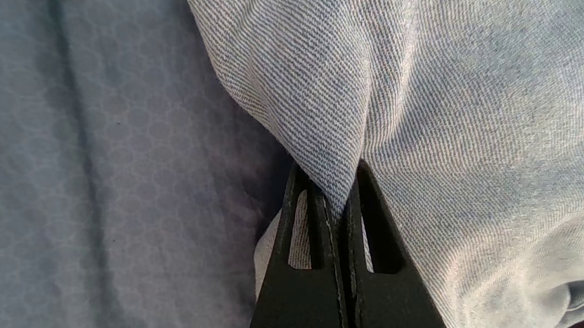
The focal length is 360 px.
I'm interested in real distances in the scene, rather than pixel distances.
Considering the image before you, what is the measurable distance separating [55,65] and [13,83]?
0.037ft

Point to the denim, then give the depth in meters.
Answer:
[469, 107], 0.139 meters

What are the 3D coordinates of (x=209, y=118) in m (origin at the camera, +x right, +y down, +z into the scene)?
(-0.029, -0.016, 0.126)

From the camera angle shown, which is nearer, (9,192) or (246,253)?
(9,192)

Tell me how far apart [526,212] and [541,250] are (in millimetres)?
46

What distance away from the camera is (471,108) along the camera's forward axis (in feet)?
0.457

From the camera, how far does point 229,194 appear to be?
13.8 centimetres

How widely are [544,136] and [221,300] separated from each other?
15.5cm

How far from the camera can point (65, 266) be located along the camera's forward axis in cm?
11.8

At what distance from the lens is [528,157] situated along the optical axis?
15.1cm

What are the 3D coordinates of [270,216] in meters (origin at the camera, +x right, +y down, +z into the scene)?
(-0.009, 0.022, 0.150)

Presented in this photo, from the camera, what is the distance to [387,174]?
0.145 m

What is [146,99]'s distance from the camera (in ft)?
0.377

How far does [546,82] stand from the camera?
0.479 feet

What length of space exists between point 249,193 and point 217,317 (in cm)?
6.0

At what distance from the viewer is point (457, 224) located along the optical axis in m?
0.154

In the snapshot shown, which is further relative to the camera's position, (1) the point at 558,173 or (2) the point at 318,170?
(1) the point at 558,173
